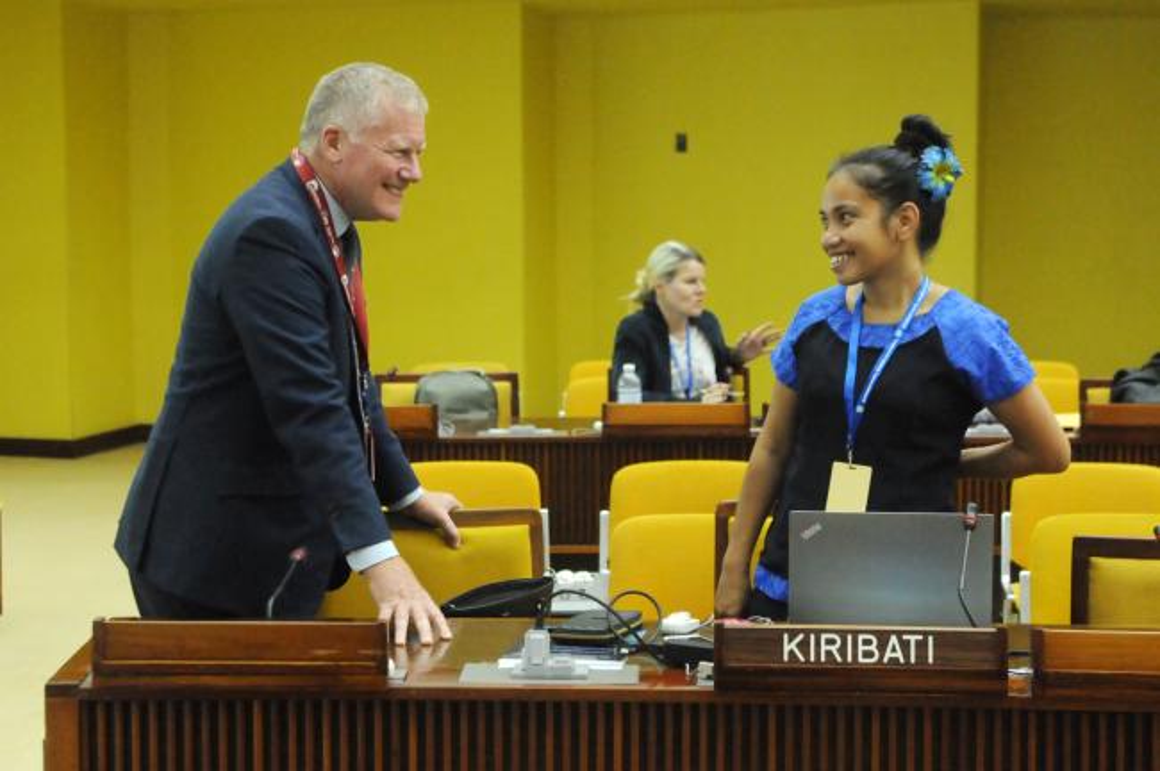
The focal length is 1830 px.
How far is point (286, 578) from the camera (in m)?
2.649
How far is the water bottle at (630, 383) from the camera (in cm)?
724.2
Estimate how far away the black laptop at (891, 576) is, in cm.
270.7
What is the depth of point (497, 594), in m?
3.174
